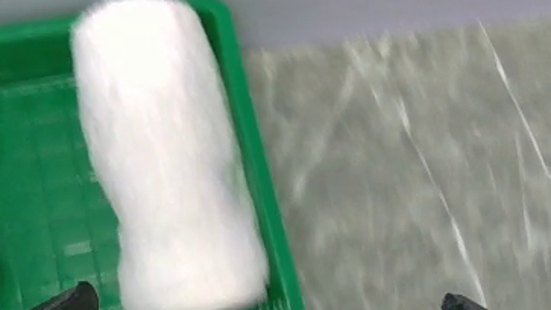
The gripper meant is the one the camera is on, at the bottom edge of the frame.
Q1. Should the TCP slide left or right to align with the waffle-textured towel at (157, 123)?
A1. left

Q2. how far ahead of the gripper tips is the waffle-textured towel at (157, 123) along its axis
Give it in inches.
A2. about 8.2 in

